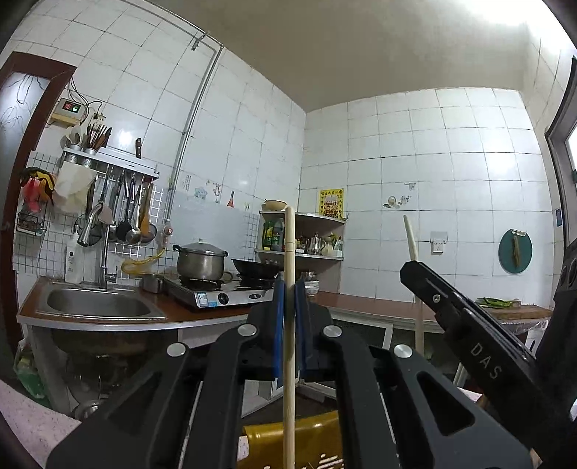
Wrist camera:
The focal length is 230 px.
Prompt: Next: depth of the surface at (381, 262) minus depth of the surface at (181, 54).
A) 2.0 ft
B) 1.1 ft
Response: A

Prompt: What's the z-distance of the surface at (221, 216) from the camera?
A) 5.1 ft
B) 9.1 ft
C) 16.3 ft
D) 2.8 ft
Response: A

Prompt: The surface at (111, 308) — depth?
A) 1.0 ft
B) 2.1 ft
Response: B

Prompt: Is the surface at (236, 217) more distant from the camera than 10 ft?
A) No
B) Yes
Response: A

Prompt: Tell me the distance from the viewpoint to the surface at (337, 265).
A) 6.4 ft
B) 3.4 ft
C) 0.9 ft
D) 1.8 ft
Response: A

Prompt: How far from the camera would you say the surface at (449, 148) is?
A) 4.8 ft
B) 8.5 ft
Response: A

